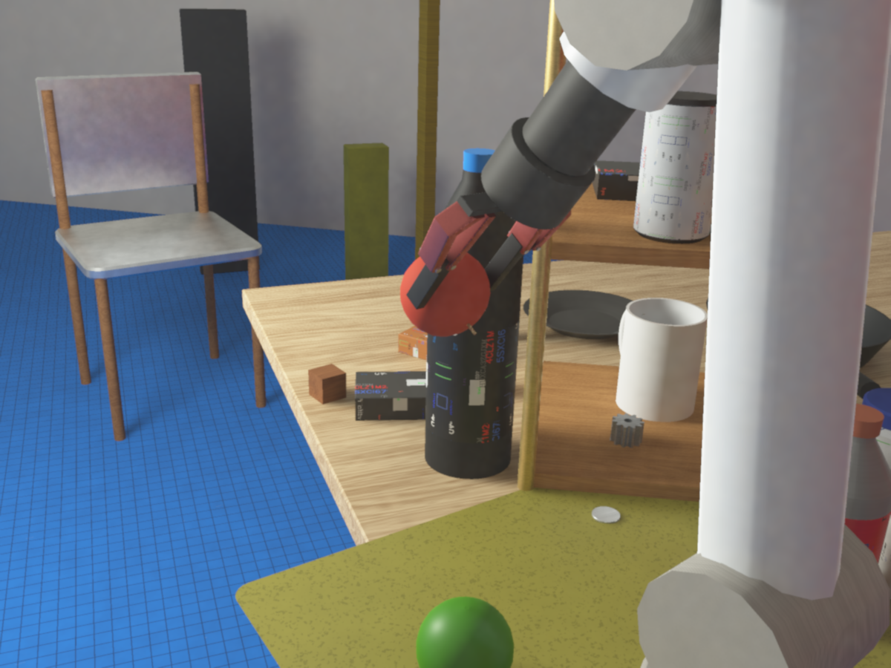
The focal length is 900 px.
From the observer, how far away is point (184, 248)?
227.2cm

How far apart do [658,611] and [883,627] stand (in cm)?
13.8

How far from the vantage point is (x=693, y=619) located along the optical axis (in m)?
0.521

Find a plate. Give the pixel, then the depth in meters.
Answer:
[584, 313], 1.300 meters

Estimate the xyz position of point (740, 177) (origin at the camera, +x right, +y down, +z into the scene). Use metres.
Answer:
(0.149, -0.079, 0.452)

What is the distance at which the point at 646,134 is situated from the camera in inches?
30.24

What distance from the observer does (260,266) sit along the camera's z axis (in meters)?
3.618

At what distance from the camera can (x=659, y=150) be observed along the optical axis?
0.755 m

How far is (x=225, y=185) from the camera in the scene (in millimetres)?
3407

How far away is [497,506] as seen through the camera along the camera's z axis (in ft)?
2.733

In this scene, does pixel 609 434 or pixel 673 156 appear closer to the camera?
pixel 673 156

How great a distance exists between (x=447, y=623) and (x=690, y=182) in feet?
1.354

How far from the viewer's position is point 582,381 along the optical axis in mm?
1057

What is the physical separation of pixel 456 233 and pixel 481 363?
0.242 metres

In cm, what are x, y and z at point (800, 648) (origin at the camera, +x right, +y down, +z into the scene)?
(19.2, 17.0, 48.7)

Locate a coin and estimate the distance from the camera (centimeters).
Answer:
[606, 515], 82.1 centimeters

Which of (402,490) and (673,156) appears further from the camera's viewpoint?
(402,490)

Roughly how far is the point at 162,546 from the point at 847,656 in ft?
5.275

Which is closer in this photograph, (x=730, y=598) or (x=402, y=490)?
(x=730, y=598)
